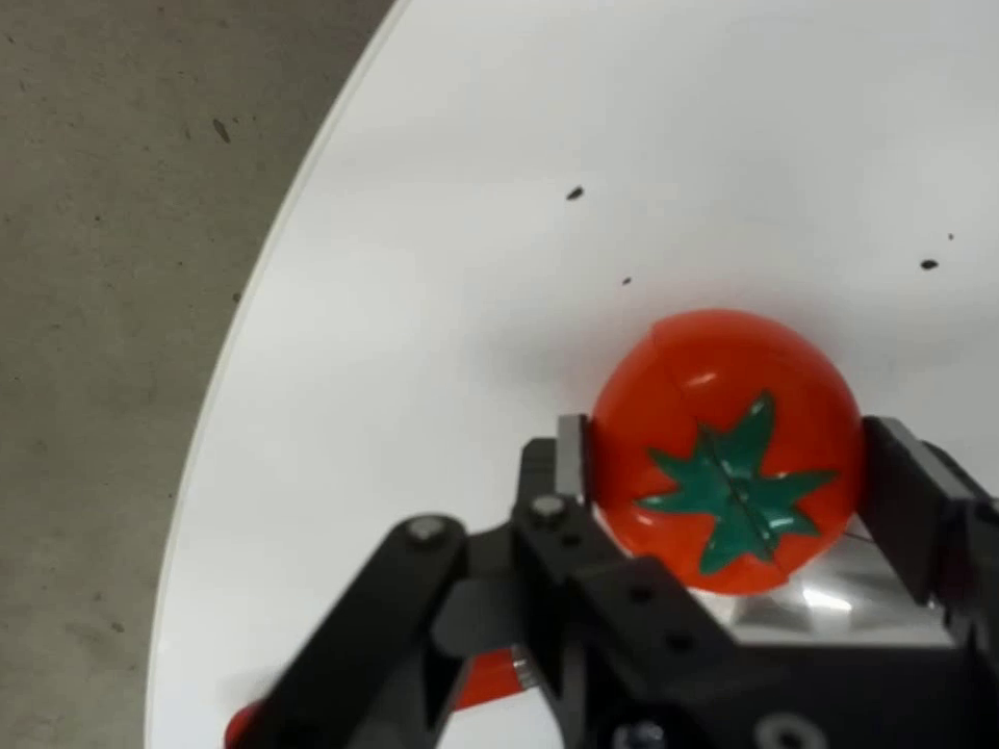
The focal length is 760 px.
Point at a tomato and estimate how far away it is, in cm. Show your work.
Location: (720, 363)
Endpoints: (609, 379), (847, 523)
Size in pixels = √((847 − 609)² + (523 − 379)²) = 278 px
True size ≈ 5.6 cm
Distance from the camera = focal length × true size / size in pixels = 760 × 5.6 / 278 = 15.3 cm
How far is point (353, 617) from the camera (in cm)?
9.7
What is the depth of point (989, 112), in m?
0.16
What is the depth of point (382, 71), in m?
0.17
